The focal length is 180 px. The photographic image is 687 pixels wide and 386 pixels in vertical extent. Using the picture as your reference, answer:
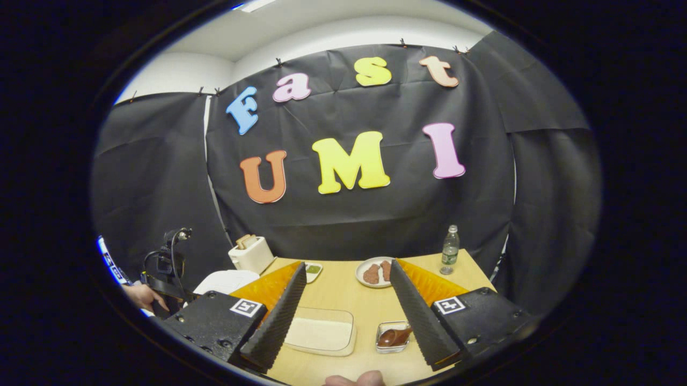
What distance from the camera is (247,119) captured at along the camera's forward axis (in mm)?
823

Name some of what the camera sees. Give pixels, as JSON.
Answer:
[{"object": "water bottle", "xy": [450, 249]}]

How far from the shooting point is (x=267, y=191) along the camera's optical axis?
2.932 feet

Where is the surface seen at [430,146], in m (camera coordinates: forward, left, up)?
(0.719, -0.411, 0.276)

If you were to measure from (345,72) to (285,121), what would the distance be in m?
0.481

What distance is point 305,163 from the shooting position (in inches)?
33.48

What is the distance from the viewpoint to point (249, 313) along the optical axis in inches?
2.14

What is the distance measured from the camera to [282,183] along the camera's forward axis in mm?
878

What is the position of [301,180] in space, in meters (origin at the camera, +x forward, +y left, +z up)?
(0.863, 0.223, 0.096)

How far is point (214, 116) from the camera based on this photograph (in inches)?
31.22

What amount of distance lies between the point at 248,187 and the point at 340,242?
642 millimetres

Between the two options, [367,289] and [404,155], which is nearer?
[367,289]

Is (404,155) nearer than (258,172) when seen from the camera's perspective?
Yes

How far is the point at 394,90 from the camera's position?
71.4 centimetres

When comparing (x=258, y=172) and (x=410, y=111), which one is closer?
(x=410, y=111)

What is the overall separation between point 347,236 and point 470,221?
2.200 ft

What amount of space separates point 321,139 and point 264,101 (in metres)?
0.497

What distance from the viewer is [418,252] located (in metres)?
0.800
